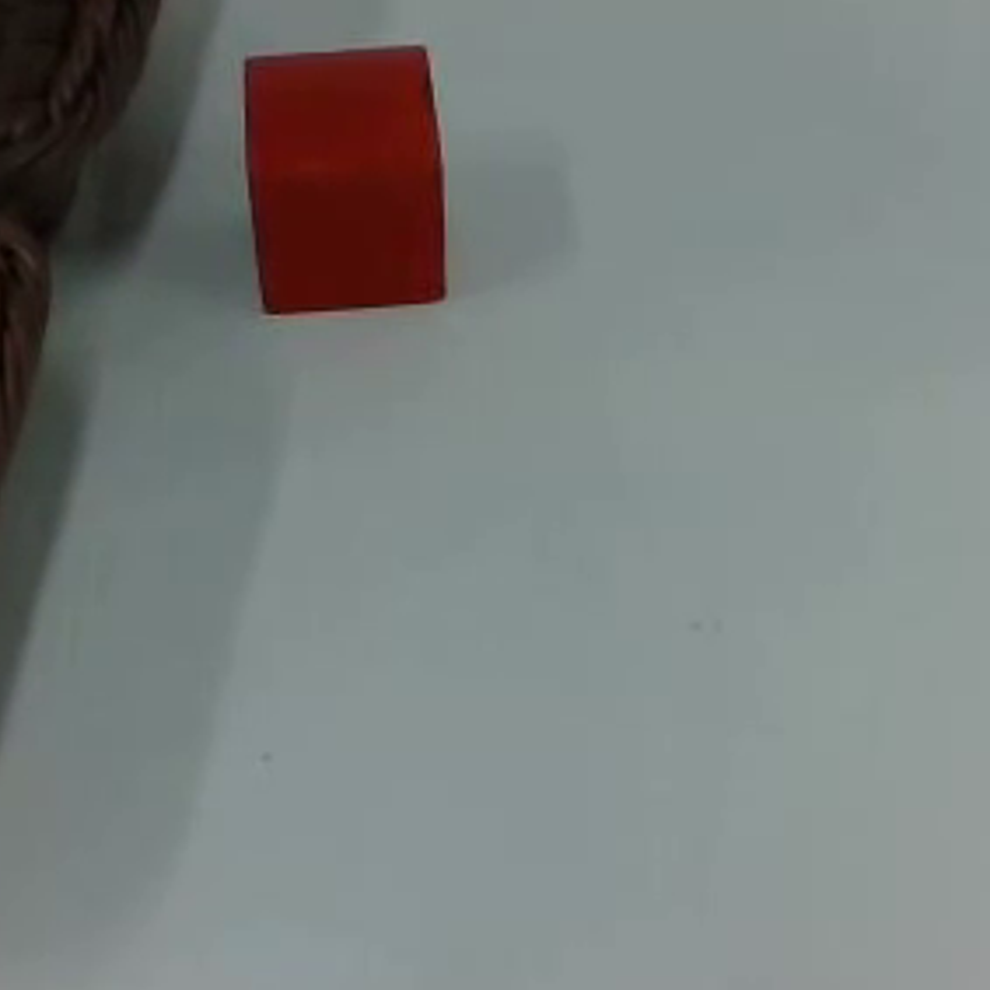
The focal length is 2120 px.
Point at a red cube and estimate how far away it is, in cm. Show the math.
Location: (344, 127)
Endpoints: (338, 52), (353, 307)
Span in pixels = √((353 − 338)² + (307 − 52)²) = 255 px
Physical span ≈ 6.6 cm
Depth = focal length × physical span / span in pixels = 2120 × 6.6 / 255 = 54.9 cm
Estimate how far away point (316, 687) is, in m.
0.492
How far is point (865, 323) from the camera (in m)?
0.565
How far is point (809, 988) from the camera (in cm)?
43.7
